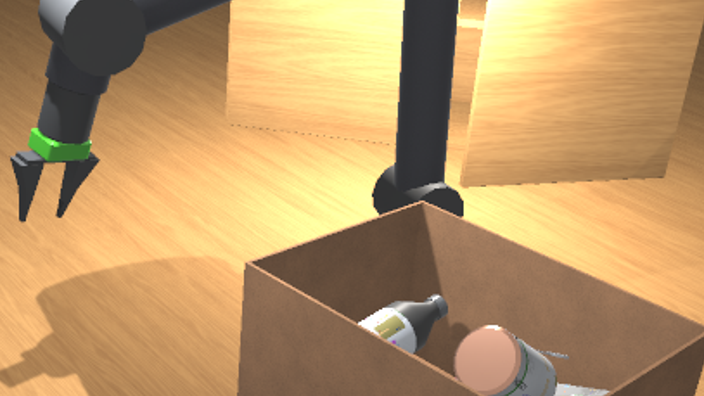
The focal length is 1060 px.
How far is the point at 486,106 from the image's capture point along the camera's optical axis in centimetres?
194.5

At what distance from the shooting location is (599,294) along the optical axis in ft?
3.936

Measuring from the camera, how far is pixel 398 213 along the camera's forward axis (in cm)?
132.5

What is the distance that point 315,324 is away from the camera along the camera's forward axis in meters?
1.093

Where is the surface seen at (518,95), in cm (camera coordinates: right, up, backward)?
(30.0, 18.4, -195.8)

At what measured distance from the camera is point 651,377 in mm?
1036

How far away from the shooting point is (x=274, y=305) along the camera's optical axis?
113.5 centimetres

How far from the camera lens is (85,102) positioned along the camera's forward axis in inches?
45.79

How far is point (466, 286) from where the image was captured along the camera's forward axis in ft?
4.379

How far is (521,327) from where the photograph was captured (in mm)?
1288
